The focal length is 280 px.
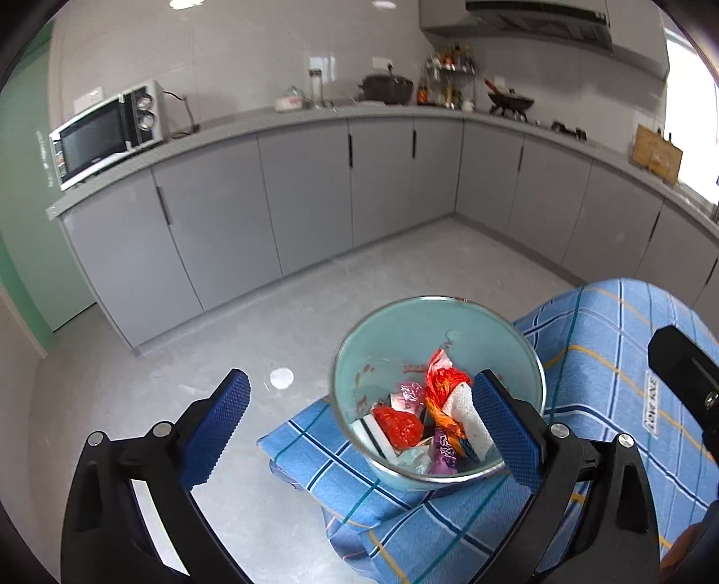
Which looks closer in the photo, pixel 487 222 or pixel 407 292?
pixel 407 292

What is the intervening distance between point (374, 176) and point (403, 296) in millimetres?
583

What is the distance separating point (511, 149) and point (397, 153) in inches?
26.37

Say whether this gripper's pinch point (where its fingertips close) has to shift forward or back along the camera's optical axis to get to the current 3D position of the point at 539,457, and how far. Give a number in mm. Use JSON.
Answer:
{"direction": "back", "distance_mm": 75}

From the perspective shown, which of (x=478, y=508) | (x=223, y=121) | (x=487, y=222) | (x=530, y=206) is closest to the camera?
(x=478, y=508)

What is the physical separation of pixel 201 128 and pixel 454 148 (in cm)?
142.6

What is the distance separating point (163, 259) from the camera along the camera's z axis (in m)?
0.832

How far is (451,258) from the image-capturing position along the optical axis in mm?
1494

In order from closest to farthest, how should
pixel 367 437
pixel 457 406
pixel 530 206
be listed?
pixel 367 437 < pixel 457 406 < pixel 530 206

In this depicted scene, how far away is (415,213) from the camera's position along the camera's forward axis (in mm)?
1550

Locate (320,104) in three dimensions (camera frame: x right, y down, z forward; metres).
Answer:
(-0.201, -0.973, 1.162)

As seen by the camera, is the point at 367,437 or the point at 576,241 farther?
the point at 576,241

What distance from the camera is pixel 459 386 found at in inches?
13.00

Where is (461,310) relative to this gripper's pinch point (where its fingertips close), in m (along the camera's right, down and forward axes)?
(0.126, -0.017, 0.198)

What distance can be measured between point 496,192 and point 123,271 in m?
1.903

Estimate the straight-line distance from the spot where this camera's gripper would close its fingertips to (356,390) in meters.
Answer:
0.219

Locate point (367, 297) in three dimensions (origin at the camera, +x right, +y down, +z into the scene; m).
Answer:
(0.035, 0.005, 1.262)

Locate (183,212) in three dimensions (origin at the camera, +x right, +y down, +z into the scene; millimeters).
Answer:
(-618, -293, 799)

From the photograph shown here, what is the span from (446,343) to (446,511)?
0.222 meters

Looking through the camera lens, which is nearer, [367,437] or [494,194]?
[367,437]

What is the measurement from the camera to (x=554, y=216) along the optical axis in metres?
1.193

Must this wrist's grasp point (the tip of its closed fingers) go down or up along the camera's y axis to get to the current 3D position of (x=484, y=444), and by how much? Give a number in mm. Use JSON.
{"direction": "down", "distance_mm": 130}

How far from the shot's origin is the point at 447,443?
1.011ft

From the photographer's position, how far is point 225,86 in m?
1.004

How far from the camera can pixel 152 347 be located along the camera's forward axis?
0.983 metres

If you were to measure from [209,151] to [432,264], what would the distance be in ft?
3.879

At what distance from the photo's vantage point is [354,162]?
3.705ft
